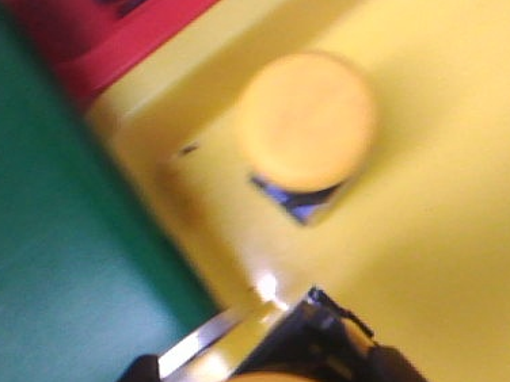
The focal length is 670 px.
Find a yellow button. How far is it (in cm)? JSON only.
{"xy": [308, 107], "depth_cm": 18.2}
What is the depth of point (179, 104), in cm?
24.1
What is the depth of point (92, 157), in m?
0.195
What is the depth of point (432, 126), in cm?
25.3
